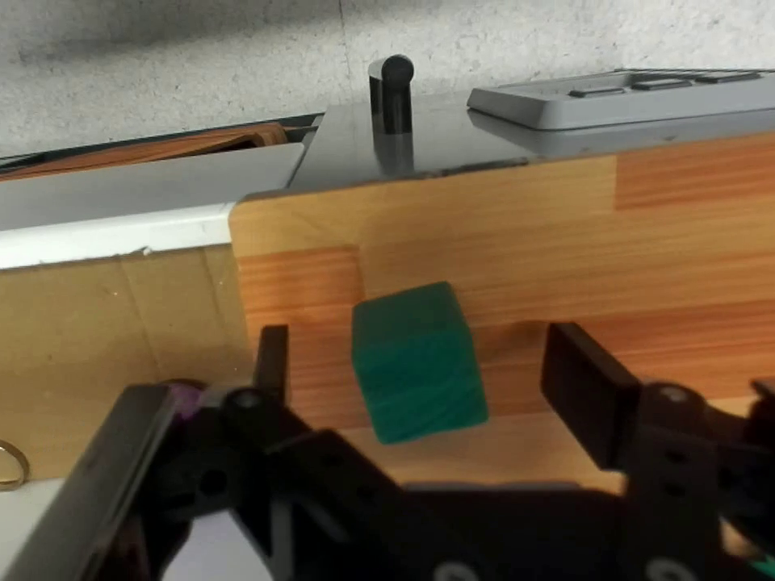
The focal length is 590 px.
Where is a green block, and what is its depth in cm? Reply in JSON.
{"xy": [416, 365], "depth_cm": 14.9}
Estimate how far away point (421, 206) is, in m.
0.166
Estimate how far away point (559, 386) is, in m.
0.164
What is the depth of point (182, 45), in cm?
72.1
